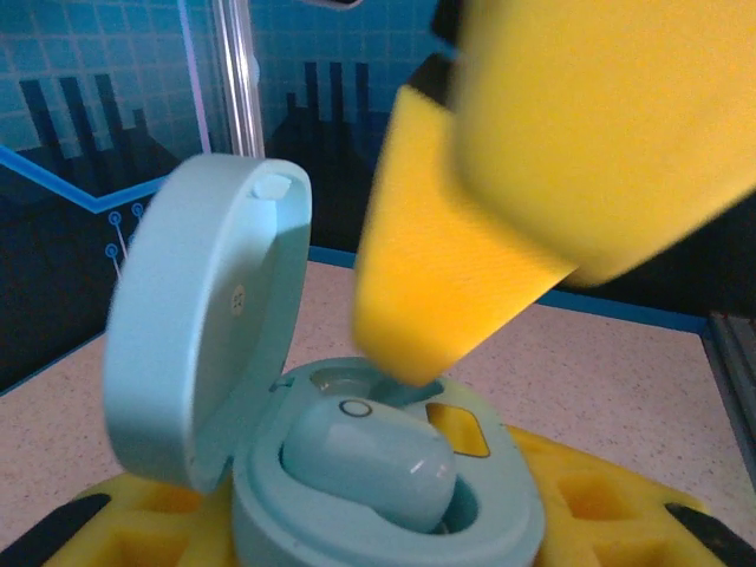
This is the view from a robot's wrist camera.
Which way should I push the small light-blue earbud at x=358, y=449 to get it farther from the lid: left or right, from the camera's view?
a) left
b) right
b
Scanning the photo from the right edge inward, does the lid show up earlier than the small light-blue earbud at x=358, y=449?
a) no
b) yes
a
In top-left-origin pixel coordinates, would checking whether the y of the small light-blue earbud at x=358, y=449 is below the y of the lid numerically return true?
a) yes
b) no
b
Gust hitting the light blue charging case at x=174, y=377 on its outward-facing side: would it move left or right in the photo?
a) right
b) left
a
